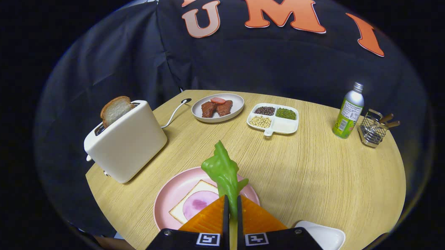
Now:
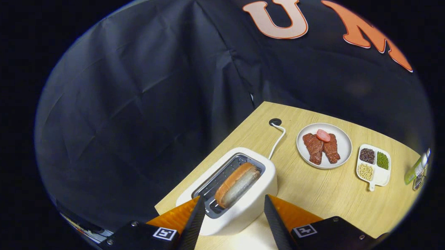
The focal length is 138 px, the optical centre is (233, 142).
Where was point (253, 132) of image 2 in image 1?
[166, 109]
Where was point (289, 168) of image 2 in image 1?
[183, 126]
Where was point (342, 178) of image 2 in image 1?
[232, 129]
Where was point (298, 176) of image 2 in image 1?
[189, 131]
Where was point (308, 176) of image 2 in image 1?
[197, 130]
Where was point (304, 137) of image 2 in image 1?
[203, 104]
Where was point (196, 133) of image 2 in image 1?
hidden
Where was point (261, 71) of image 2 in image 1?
[189, 67]
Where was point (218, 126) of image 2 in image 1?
hidden
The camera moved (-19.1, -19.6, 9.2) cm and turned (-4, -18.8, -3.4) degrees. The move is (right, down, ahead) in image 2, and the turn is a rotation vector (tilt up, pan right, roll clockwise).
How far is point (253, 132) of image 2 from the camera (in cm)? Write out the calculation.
In image 1: (166, 109)
Lens distortion: too large to triangulate
Estimated depth ≈ 57.6 cm
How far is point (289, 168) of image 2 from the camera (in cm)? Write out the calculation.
In image 1: (183, 126)
Lens distortion: too large to triangulate
Estimated depth ≈ 40.2 cm
